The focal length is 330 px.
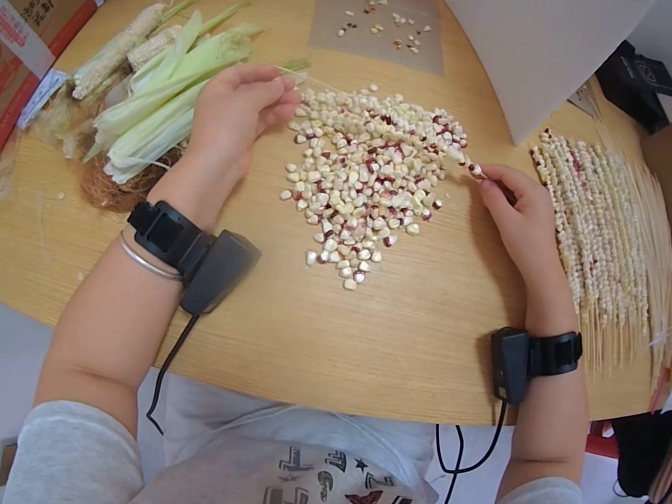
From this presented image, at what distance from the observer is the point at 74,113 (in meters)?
0.27

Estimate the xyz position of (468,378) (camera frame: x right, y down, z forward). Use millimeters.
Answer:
(131, 119, 287)

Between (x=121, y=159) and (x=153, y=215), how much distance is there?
8.9 cm

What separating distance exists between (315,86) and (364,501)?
397 millimetres

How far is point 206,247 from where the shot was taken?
23.4 centimetres

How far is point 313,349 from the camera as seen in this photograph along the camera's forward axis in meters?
0.27

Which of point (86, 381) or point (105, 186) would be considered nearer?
point (86, 381)

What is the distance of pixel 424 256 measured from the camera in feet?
0.99

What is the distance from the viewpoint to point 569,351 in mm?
239

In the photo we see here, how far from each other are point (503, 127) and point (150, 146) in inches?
15.48

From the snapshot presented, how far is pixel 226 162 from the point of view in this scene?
23.2 cm

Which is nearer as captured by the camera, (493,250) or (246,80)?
(246,80)

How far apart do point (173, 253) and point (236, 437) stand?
0.777 ft

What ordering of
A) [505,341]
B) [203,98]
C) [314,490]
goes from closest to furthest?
[314,490] → [203,98] → [505,341]

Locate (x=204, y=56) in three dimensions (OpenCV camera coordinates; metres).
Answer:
(-0.124, -0.199, 0.273)

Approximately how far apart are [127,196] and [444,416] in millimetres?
365

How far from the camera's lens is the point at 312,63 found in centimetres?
32.9

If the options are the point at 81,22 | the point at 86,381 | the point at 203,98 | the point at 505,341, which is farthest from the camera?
the point at 81,22

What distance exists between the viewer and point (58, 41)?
0.896ft

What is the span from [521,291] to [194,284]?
1.033 feet

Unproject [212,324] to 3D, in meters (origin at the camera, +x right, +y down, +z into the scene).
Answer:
(-0.106, 0.063, 0.267)

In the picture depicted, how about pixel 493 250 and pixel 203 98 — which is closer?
pixel 203 98

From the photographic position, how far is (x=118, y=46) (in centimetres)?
27.9
